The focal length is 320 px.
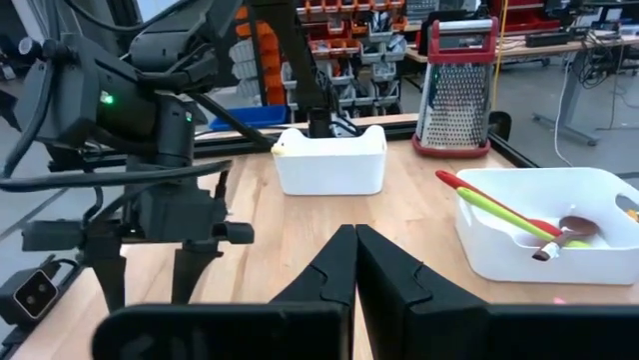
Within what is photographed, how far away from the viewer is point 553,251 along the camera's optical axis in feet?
1.034

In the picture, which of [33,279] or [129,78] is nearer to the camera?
[129,78]

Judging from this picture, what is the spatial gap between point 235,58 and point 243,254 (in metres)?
2.527

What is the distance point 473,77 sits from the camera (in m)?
0.594

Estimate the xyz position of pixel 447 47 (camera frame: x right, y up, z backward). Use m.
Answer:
(0.232, 0.247, -0.587)

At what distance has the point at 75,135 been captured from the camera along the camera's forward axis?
0.220 m

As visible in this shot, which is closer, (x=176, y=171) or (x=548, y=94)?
(x=176, y=171)

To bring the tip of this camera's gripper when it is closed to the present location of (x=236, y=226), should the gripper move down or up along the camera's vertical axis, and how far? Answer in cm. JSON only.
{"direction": "down", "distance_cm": 2.5}

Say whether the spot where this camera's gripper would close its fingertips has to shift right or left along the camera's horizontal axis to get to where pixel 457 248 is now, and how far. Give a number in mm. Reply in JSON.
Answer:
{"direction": "right", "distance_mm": 173}

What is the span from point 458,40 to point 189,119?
506mm

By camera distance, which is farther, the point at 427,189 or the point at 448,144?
the point at 448,144

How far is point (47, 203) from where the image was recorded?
236.7 cm

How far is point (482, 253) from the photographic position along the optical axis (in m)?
0.368

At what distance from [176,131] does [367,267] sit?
257mm

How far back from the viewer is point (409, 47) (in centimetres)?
232.4

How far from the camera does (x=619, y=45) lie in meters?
2.490

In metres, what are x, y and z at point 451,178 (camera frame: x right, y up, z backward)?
(0.157, 0.005, -0.386)

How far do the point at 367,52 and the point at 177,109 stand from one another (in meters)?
2.113

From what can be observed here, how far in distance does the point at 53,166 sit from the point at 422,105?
84.4 centimetres

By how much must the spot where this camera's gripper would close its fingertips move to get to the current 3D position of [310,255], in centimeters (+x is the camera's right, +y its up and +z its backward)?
(-2.5, -8.0, -33.3)

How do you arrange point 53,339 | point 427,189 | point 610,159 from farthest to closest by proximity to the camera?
point 610,159, point 427,189, point 53,339

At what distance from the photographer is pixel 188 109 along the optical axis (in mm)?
303

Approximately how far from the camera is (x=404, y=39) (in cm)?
214.3

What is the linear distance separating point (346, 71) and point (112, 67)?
2126 millimetres

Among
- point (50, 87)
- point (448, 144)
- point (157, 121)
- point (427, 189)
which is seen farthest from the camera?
point (448, 144)

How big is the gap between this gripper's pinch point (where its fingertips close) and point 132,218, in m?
0.233

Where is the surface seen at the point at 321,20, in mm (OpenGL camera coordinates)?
(8, 1048, -2081)
